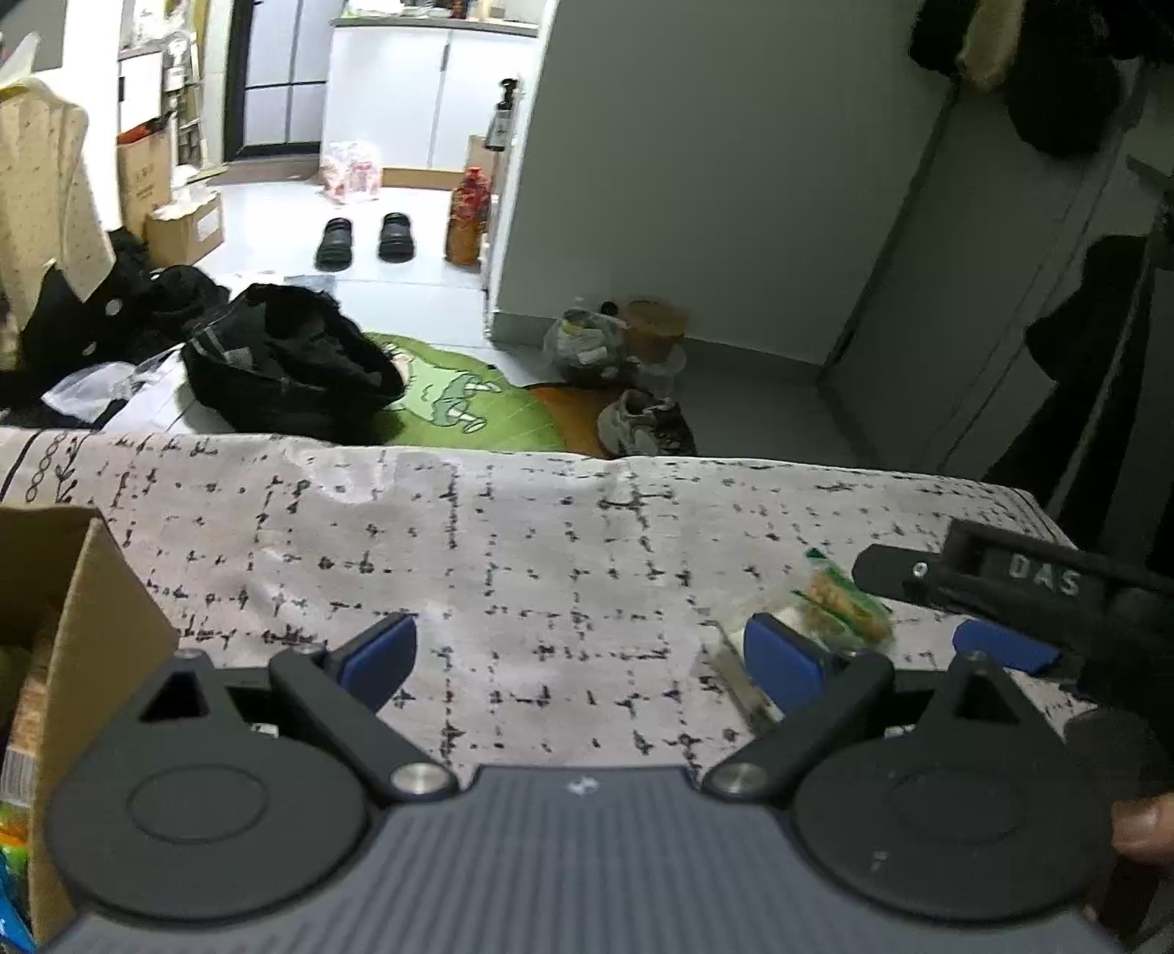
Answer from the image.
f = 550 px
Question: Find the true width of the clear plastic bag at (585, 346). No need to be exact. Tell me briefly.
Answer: 171 mm or so.

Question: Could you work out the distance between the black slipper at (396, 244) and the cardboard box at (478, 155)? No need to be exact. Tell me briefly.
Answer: Just about 404 mm.

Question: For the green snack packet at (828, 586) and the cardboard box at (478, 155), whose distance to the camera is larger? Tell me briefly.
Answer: The farther one is the cardboard box.

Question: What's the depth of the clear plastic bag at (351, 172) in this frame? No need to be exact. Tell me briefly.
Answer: 1707 mm or so.

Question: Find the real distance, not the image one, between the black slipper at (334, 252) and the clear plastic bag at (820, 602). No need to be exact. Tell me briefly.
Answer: ~1549 mm

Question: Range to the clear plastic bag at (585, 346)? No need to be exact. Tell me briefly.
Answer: The clear plastic bag at (585, 346) sits about 1093 mm away.

